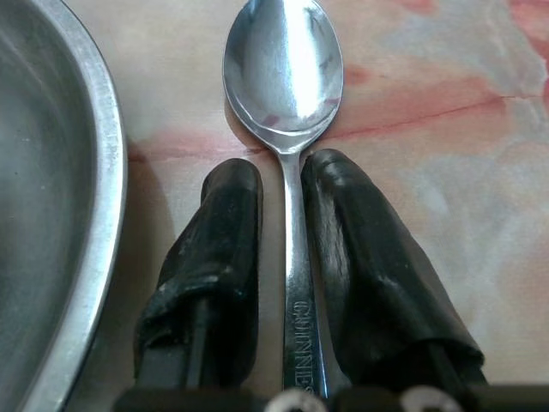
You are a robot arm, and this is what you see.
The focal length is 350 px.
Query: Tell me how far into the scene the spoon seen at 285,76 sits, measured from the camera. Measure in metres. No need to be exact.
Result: 0.11
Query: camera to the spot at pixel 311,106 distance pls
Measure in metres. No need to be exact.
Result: 0.11
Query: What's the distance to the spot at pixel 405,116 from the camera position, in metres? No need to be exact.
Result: 0.12
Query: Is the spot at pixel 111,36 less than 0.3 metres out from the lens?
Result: Yep
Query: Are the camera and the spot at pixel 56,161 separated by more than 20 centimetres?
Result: Nope
